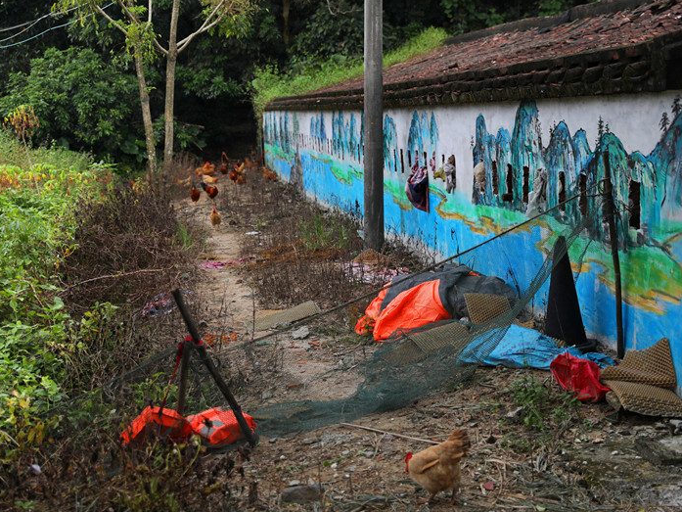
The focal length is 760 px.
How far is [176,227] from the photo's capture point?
460 inches

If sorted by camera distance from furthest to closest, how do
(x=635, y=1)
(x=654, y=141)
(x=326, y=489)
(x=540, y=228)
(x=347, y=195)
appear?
1. (x=347, y=195)
2. (x=635, y=1)
3. (x=540, y=228)
4. (x=654, y=141)
5. (x=326, y=489)

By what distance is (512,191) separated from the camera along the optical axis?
24.5ft

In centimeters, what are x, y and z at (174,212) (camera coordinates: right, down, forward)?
(-281, -73, 1286)

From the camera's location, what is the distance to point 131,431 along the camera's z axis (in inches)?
161

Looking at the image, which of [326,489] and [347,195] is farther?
[347,195]

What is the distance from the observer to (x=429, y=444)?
4.83 m

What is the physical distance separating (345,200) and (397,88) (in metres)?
4.31

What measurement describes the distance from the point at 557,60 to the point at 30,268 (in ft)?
15.6

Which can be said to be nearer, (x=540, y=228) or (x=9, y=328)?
(x=9, y=328)

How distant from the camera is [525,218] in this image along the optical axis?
7.16m

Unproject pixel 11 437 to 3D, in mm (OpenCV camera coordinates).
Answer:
(-1784, 979, 4128)

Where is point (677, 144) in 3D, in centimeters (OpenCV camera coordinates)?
(218, -72, 488)

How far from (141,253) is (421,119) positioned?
4224 millimetres

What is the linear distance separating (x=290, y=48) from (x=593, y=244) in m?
25.1

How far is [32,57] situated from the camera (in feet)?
93.0

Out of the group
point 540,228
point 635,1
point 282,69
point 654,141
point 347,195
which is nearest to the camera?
point 654,141

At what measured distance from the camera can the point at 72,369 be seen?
541 cm

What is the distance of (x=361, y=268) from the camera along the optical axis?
32.2 feet

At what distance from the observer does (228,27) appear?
21.9m

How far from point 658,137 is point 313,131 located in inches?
538

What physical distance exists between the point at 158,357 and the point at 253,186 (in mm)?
17084

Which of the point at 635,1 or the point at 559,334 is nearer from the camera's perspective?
the point at 559,334
